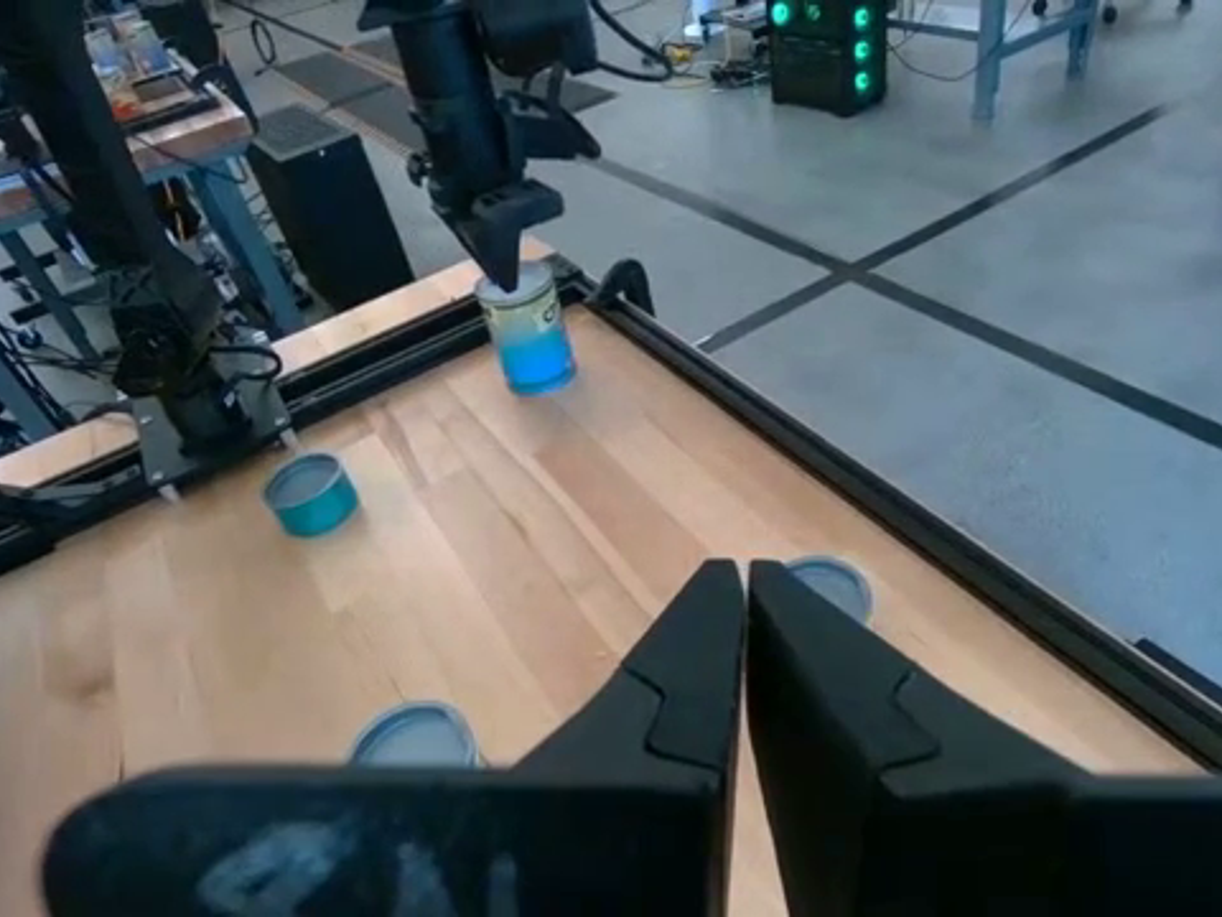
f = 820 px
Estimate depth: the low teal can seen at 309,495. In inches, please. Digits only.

25.3

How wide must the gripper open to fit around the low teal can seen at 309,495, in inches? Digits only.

2.4

